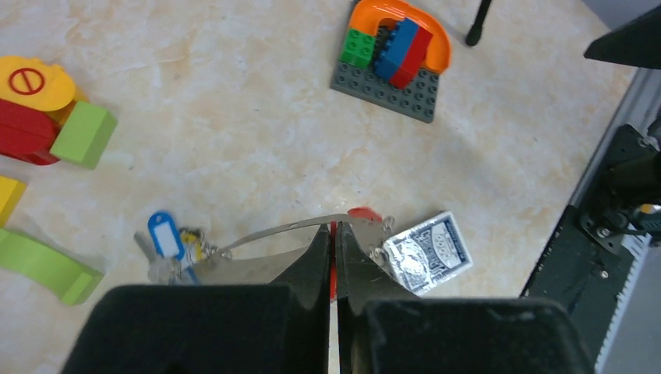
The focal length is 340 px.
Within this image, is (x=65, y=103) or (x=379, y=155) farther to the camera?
(x=379, y=155)

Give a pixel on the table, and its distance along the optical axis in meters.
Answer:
[234, 117], 0.341 meters

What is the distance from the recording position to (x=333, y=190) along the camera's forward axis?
353 millimetres

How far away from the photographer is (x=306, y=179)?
0.347 m

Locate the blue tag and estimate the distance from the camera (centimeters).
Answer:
[160,234], 29.4 centimeters

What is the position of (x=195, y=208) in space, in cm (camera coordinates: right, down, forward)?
(-13.1, 2.0, 31.2)

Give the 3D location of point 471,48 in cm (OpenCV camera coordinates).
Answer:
(18.3, -18.7, 45.2)

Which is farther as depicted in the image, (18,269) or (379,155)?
(379,155)

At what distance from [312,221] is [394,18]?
0.254 meters

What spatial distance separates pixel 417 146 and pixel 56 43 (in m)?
0.375

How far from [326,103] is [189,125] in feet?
0.472

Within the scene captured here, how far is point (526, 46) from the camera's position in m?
0.482

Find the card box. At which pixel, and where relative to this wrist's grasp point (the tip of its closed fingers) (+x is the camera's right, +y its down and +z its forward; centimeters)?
[429, 250], offset (9.6, 4.6, 19.7)

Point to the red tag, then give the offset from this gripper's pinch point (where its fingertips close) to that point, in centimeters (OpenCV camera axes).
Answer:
(363, 214), offset (2.9, 1.0, 20.6)

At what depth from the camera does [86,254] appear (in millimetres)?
280

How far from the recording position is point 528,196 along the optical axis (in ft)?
1.387

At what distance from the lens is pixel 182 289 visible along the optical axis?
0.109ft

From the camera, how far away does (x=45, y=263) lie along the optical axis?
26.1cm

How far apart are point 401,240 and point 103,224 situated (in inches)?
10.74

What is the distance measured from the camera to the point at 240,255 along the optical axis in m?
0.314

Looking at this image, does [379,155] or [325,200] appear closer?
[325,200]
